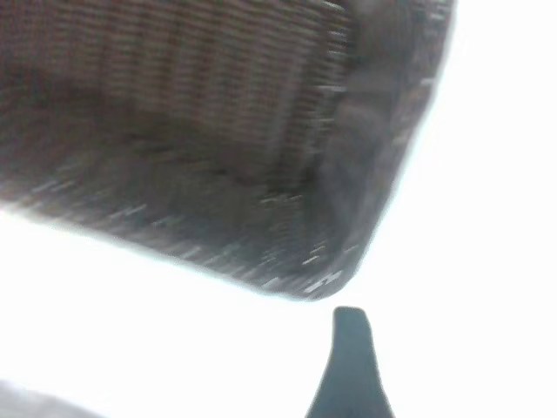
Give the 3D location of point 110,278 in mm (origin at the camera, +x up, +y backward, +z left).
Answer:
(-50, -406, 124)

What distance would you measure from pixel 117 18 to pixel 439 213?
255 mm

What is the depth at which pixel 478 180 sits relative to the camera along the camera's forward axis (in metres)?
0.363

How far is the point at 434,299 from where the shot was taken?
38.6cm

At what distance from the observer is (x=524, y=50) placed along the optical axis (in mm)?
340

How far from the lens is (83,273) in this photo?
408 mm

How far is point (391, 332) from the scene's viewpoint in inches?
15.55

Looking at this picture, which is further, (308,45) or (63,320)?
(63,320)

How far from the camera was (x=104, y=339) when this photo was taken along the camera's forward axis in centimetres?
41.9

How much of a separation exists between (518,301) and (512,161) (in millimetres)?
101

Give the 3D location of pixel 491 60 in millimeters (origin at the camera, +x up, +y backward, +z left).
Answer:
(98, -343, -140)

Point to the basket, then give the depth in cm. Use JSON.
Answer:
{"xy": [218, 147], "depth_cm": 36.4}

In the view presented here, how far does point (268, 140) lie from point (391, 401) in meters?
0.219

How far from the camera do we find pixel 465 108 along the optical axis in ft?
1.155

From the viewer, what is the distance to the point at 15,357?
43.1 centimetres

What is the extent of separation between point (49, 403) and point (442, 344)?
0.315 meters
